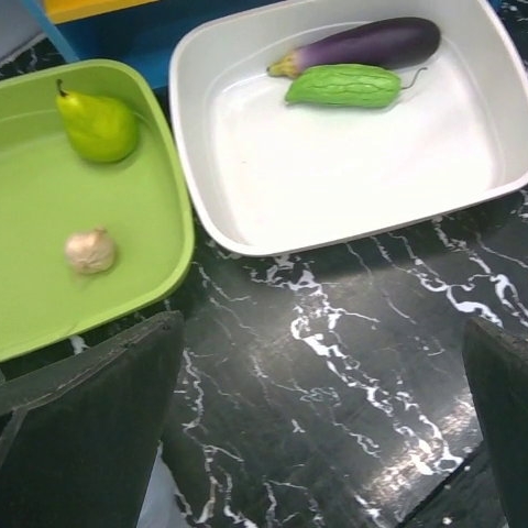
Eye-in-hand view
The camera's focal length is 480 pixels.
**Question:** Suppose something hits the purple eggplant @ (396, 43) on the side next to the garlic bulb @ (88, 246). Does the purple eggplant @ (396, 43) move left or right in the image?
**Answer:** right

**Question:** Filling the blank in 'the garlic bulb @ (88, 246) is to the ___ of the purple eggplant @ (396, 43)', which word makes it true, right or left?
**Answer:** left

